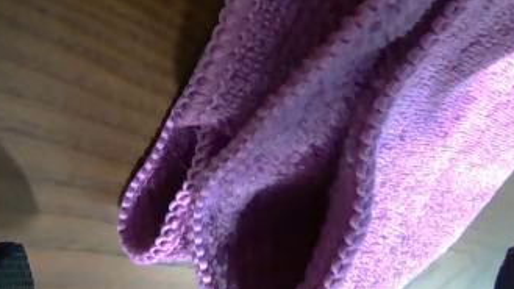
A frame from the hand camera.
In the pointing direction, the distance still to close between the jaws and the purple cloth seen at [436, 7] is 0.006 m.
The sideways and vertical offset from the gripper's axis to the purple cloth is 0.029 m to the right and 0.049 m up.
